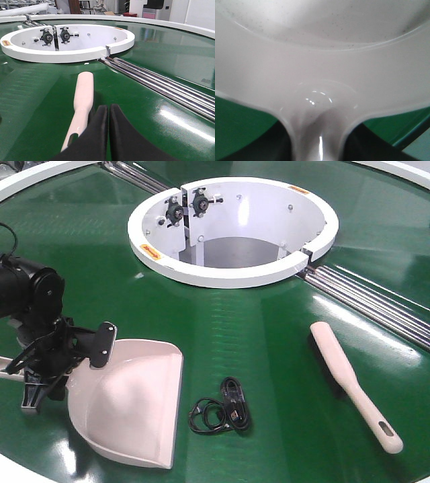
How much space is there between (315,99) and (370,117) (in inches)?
2.44

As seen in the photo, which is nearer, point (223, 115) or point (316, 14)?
point (316, 14)

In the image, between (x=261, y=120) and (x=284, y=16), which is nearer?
(x=284, y=16)

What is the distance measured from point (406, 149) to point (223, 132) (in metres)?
0.210

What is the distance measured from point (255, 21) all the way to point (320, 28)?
0.045 meters

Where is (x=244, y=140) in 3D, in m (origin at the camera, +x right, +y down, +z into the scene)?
(-0.091, 0.083, 0.207)

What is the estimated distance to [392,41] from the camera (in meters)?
0.122

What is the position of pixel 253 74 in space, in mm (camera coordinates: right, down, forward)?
(-41, 1, 106)

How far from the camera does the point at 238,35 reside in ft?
0.370

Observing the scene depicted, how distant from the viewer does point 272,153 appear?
61 millimetres

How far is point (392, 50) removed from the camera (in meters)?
0.119

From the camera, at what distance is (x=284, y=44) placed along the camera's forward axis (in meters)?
0.123

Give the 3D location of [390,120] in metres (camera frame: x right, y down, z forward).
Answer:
(0.078, 0.051, 0.180)

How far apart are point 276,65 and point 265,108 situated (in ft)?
0.127

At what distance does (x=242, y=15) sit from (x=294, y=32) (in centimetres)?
3.6

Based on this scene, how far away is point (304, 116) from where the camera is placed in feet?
0.316

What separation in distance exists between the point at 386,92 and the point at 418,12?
0.059 meters

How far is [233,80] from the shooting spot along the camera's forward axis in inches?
4.05

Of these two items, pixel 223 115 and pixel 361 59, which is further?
pixel 223 115

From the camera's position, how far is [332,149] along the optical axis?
0.086 meters

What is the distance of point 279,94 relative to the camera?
0.349 ft
